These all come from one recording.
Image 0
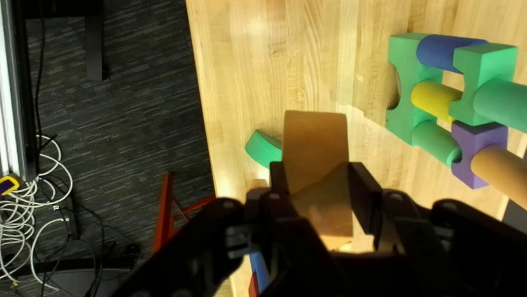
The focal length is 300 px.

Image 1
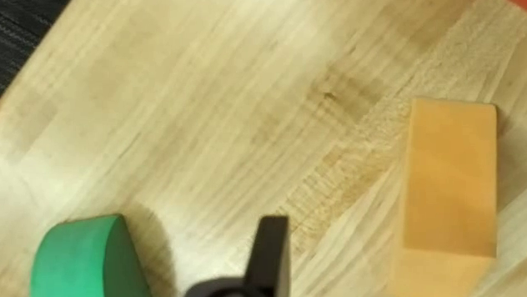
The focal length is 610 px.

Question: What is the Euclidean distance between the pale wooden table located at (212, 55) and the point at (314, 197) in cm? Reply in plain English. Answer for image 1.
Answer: 8.1 cm

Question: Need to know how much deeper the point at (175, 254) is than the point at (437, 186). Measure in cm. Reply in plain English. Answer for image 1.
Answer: by 7.1 cm

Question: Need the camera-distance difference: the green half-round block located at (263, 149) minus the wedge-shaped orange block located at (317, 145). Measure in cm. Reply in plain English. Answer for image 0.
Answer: 28.1 cm more distance.

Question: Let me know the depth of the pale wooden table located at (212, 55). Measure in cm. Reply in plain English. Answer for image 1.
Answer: That's 28.2 cm.

